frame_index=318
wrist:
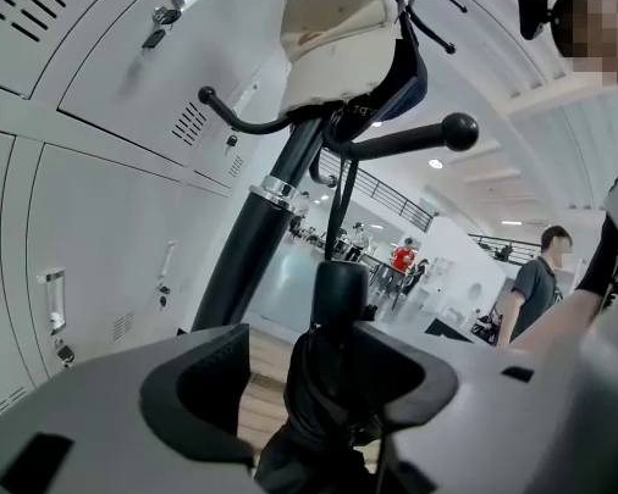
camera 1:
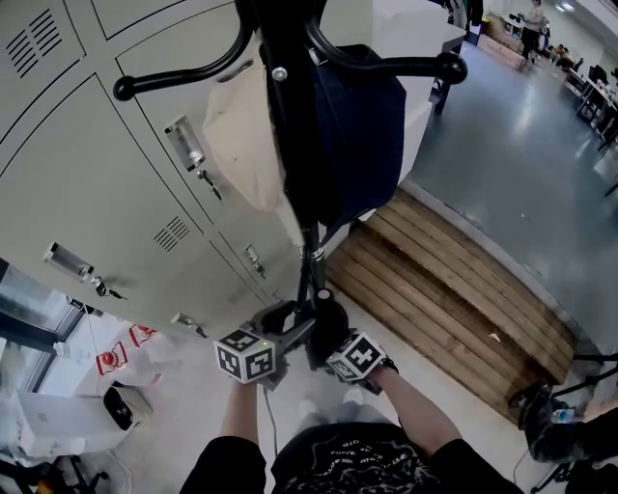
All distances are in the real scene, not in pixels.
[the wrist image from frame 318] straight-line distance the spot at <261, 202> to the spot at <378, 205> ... 268.1 inches
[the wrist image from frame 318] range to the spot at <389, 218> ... 249.4 inches
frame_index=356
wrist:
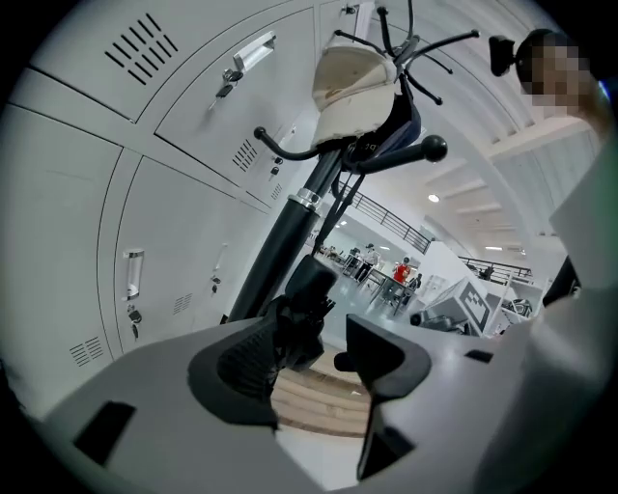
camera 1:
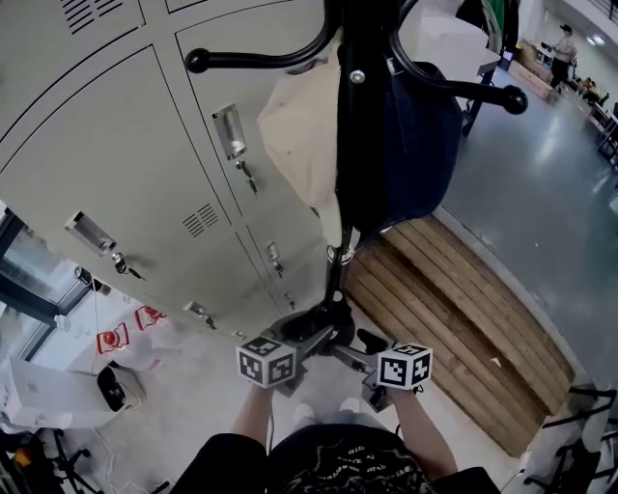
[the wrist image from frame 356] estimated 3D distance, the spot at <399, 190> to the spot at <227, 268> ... 268.5 inches
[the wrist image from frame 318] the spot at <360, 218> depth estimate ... 247.4 inches
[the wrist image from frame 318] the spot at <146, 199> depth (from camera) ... 9.1 inches
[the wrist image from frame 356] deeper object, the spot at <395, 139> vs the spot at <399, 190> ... the spot at <399, 190>
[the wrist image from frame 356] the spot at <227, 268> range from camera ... 20.5 inches
